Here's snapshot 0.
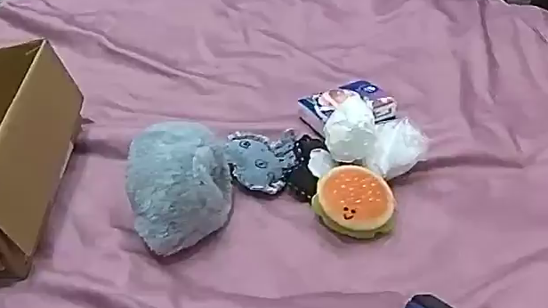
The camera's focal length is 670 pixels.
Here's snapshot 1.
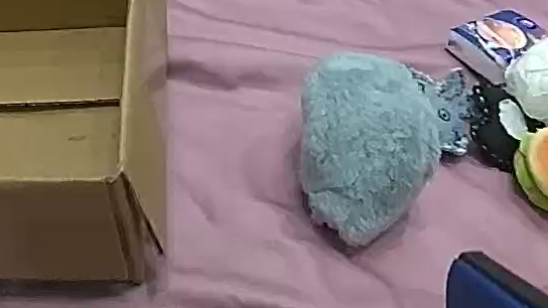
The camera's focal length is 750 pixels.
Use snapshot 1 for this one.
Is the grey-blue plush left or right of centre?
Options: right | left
right
